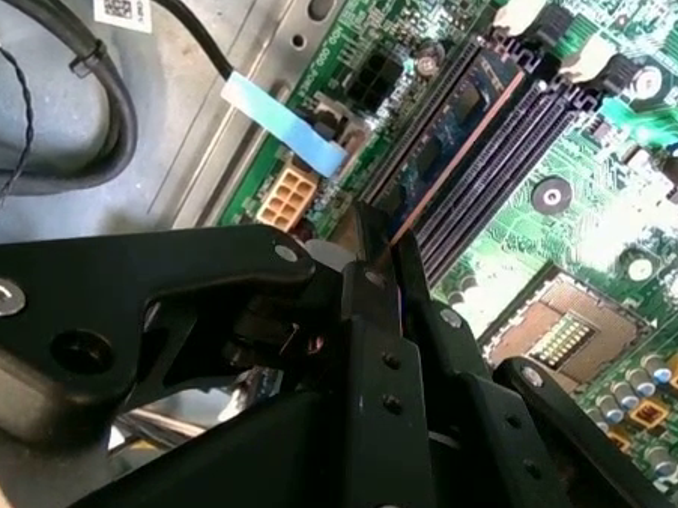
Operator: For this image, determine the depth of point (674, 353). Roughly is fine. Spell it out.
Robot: twenty centimetres
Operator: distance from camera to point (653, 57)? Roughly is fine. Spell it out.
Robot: sixteen centimetres
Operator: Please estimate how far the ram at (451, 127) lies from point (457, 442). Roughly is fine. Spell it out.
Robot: ten centimetres
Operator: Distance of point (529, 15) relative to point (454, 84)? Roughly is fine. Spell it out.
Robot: three centimetres
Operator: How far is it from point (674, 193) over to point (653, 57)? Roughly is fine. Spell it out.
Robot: four centimetres
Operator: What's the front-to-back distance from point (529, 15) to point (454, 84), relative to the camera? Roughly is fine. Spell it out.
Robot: two centimetres
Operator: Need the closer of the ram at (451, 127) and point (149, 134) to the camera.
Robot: the ram at (451, 127)
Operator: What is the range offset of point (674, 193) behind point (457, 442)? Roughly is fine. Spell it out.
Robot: eight centimetres
